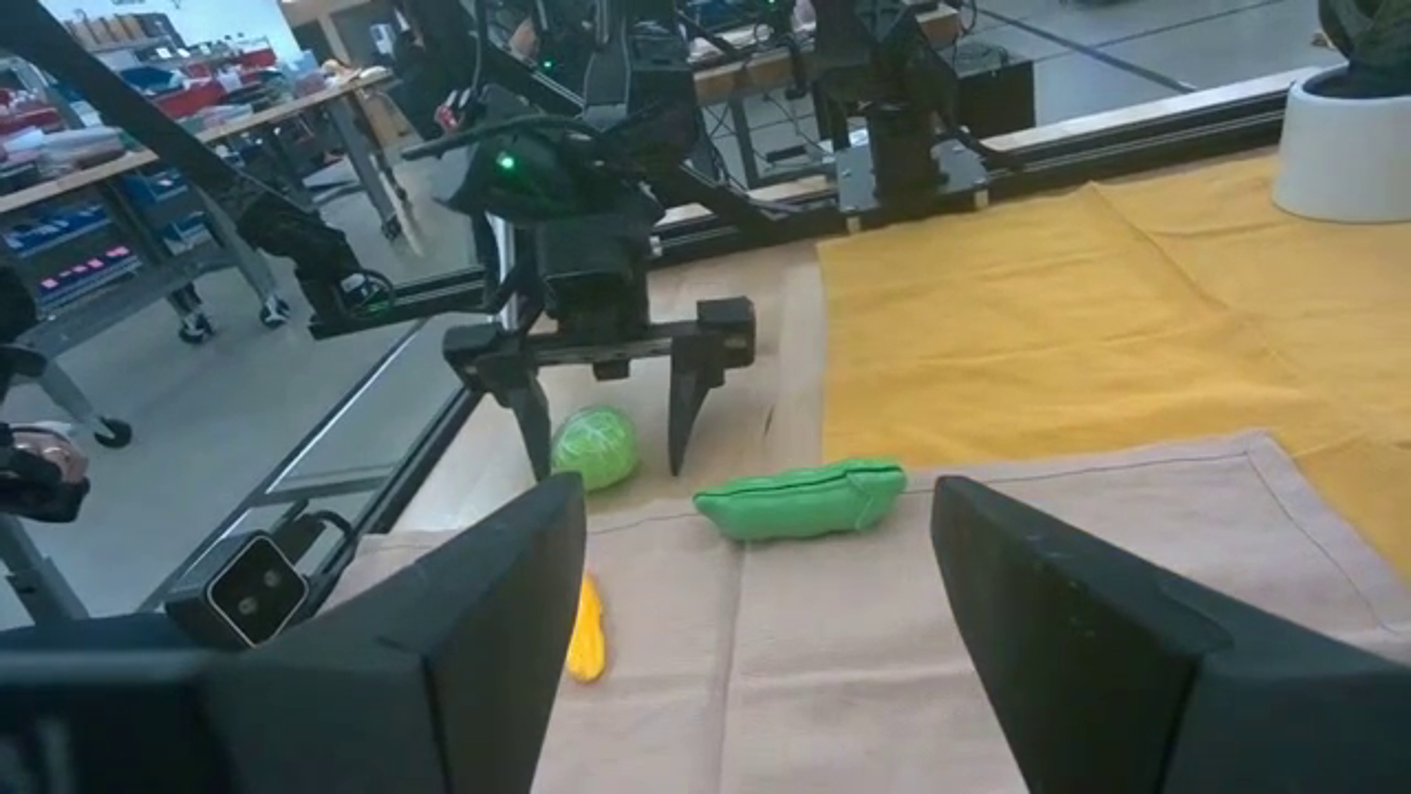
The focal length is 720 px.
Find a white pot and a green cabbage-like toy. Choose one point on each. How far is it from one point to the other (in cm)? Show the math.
White pot: pixel (1345, 144), depth ≈ 41.8 cm
Green cabbage-like toy: pixel (596, 440), depth ≈ 39.6 cm
Gap across the image ≈ 47.0 cm
Depth gap = 41.8 - 39.6 = 2.2 cm
Distance = √(gap across the image² + depth gap²) = √(47.0² + 2.2²) = 47.1 cm
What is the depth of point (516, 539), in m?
0.080
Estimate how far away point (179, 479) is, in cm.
254.9
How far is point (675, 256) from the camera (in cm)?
68.6
